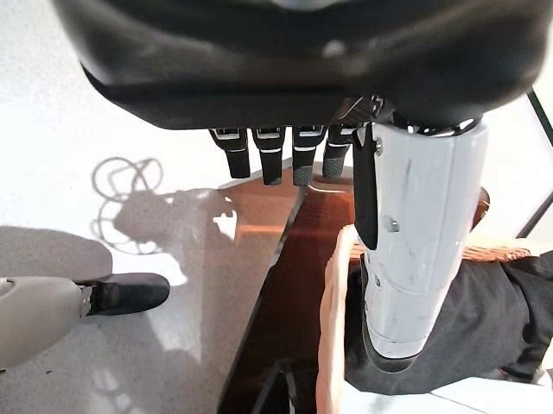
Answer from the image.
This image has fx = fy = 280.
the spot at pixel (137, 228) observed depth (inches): 19
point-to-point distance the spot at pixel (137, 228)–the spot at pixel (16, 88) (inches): 11
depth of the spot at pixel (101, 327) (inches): 17
